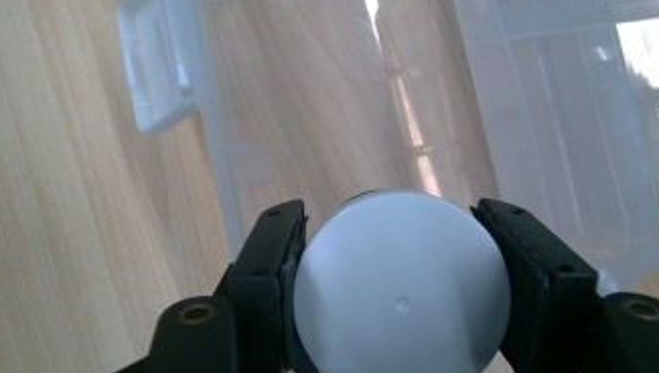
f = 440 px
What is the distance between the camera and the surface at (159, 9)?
The surface at (159, 9) sits about 19.4 cm away.
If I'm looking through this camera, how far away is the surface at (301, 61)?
Maybe 29.2 cm.
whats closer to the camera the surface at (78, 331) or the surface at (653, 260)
I'd say the surface at (78, 331).
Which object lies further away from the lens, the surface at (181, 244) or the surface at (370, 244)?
The surface at (181, 244) is further.
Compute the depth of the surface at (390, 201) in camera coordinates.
The camera is 7.3 cm from the surface at (390, 201).
